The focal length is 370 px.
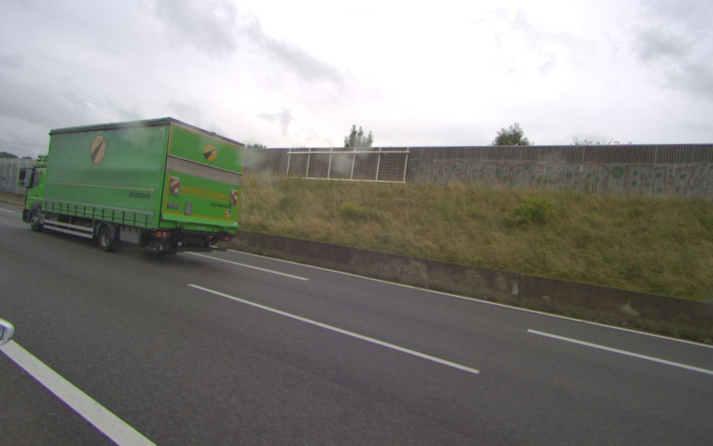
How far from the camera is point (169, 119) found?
944 centimetres

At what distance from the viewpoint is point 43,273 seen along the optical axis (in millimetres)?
6879

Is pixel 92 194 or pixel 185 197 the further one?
pixel 92 194

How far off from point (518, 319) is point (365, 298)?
3762mm

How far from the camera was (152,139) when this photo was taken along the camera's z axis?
998 centimetres

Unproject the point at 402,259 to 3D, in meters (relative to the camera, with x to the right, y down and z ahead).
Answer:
(1.64, 0.94, 13.55)

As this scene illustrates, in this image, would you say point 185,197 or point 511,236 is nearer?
point 185,197

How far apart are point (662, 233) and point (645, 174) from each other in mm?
5198

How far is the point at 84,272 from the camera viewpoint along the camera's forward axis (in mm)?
7518

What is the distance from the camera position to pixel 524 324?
27.2 feet

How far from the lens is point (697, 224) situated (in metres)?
14.2

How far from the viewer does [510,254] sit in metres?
15.0

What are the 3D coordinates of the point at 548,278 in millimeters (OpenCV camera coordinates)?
(7135, 1631, 13713)

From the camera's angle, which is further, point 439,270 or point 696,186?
point 696,186

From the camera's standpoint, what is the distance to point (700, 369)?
20.9 ft

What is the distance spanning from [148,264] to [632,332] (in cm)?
1250

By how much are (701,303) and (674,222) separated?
620 cm

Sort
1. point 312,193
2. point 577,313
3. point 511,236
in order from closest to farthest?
point 577,313, point 511,236, point 312,193

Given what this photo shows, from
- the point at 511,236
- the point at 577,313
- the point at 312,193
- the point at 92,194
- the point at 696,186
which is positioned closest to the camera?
the point at 577,313

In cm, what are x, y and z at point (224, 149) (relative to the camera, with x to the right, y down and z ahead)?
(-371, -223, 1014)

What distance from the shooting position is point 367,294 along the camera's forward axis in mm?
9686

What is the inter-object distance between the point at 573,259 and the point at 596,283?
4.32 ft

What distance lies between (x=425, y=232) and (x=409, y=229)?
80cm
